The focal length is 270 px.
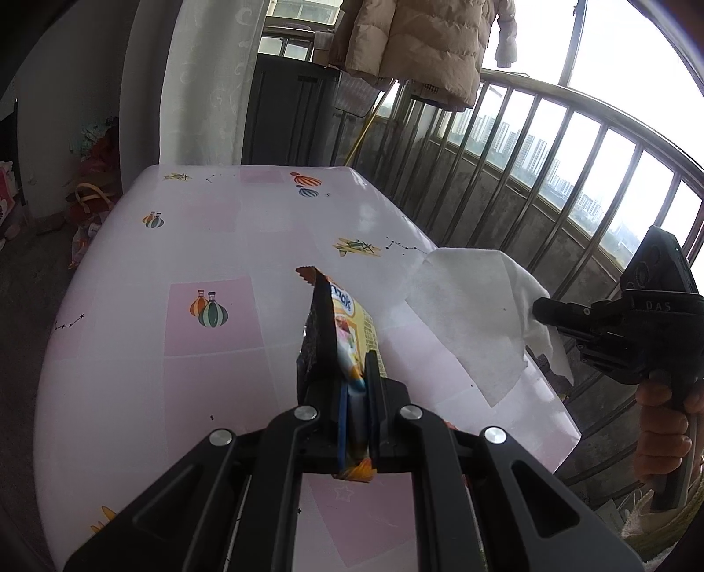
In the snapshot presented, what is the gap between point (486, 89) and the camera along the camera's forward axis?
813 mm

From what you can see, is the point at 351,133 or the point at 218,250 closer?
the point at 218,250

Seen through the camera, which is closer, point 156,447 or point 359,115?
point 156,447

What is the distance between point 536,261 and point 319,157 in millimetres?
931

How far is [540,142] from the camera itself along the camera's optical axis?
2.236ft

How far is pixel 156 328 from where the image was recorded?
21.5 cm

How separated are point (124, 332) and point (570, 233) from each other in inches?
44.59

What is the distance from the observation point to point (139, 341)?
0.198 meters

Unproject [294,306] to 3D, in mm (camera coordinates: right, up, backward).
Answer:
(-63, -11, -289)

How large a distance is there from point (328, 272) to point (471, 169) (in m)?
1.060

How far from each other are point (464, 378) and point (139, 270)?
402 mm

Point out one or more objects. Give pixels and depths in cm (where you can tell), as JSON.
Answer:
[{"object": "puffy beige jacket", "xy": [418, 40]}, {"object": "dark cabinet", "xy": [290, 114], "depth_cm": 81.5}, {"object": "metal balcony railing", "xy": [550, 175], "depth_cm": 69.3}, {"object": "yellow snack wrapper", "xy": [347, 321]}]

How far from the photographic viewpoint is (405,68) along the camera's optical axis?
61.4cm

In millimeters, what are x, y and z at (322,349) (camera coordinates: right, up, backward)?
(-11, -20, -99)

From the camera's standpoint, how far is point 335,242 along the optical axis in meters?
0.400

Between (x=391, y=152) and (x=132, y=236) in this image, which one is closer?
(x=132, y=236)

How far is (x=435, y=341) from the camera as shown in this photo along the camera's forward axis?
0.305m

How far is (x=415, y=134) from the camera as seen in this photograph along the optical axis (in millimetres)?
1359
